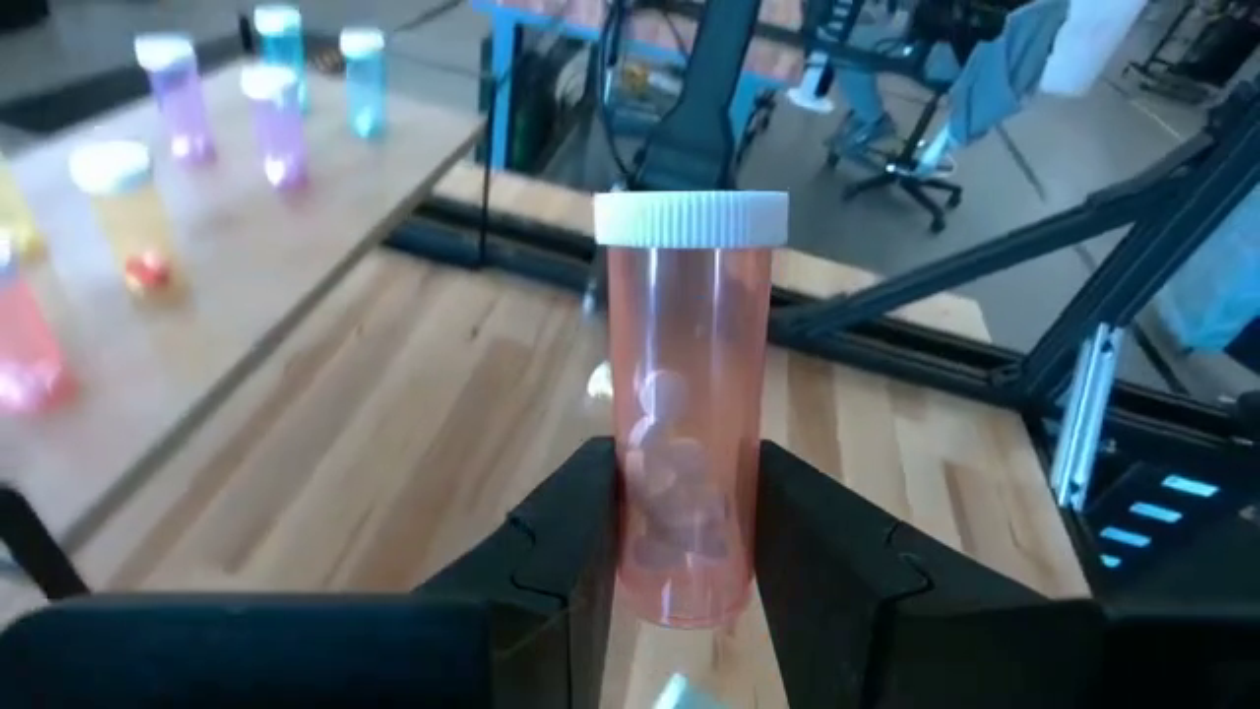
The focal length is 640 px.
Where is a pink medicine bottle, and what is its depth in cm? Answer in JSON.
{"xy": [686, 402], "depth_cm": 8.8}
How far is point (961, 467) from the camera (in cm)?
51.7
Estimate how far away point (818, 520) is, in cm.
7.6
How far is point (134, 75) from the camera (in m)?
2.458
